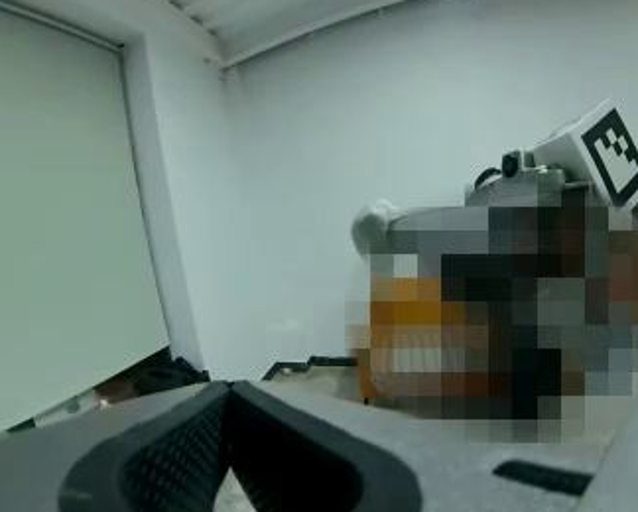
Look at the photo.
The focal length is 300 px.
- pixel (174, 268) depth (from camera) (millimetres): 1528
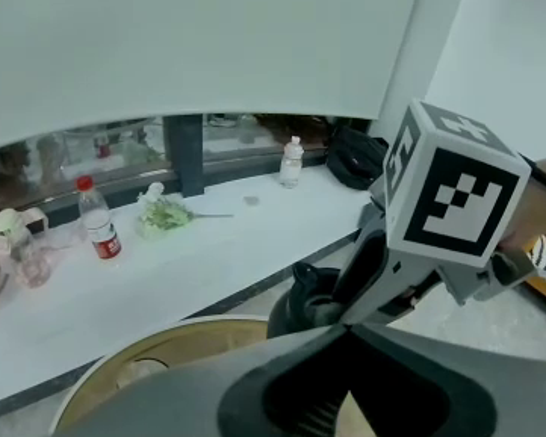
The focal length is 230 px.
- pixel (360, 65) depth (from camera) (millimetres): 801
